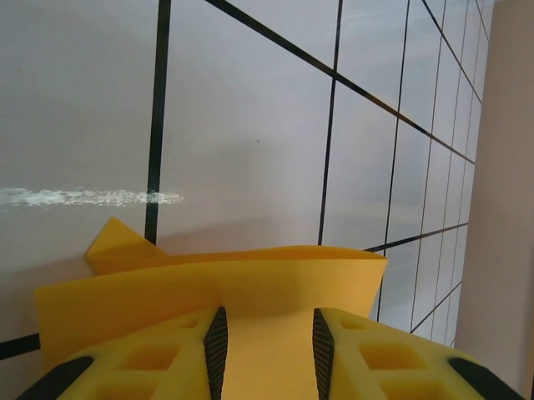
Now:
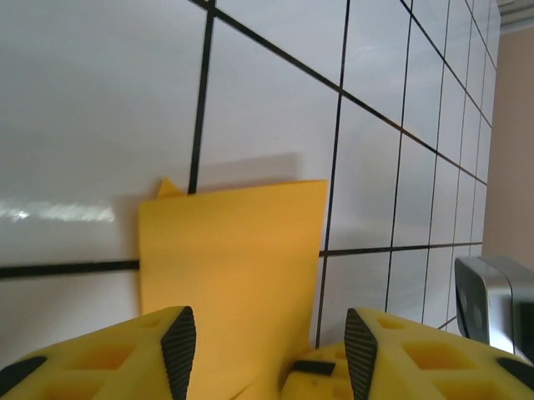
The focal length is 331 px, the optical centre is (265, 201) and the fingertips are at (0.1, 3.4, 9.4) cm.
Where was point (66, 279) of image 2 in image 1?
out of view
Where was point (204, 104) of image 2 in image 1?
[163, 109]
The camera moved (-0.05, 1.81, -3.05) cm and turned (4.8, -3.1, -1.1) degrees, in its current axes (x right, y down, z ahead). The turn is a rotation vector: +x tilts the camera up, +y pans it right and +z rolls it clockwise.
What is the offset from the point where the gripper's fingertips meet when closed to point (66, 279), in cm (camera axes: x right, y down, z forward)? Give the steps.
In image 1: out of view, so can't triangulate
Estimated depth ≈ 9.7 cm
Right of the camera = (x - centre x) * depth / focal length = (66 - 265) * 9.7 / 331 = -5.8 cm
Down from the camera = (y - centre y) * depth / focal length = (279 - 201) * 9.7 / 331 = 2.3 cm
Offset = (right, down, depth) - fingertips = (-5.8, 2.3, 9.7) - (0.1, 3.4, 9.4) = (-5.9, -1.1, 0.3) cm
Between the fingers? no
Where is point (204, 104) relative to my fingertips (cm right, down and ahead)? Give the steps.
In image 1: (163, 109)
Lens distortion: small
Corrected for the turn = (163, 109) rotated by (-4.8, 3.1, 1.1) degrees = (186, 138)
Parallax in y = 138 - 104 = 34 px
Pixels from centre = 138 - 201 = -63 px
Depth = (focal length * move down - pixels from centre * move ahead) / parallax = (331 * 1.81 - (-63) * (-3.05)) / 34 = (599.11 - 192.15) / 34 = 406.96 / 34 = 12.0 cm
Right of the camera = (x - centre x) * depth / focal length = (204 - 265) * 12.0 / 331 = -2.2 cm
Down from the camera = (y - centre y) * depth / focal length = (104 - 201) * 12.0 / 331 = -3.5 cm
Offset = (right, down, depth) - fingertips = (-2.2, -3.5, 12.0) - (0.1, 3.4, 9.4) = (-2.3, -6.9, 2.6) cm
Between the fingers? no
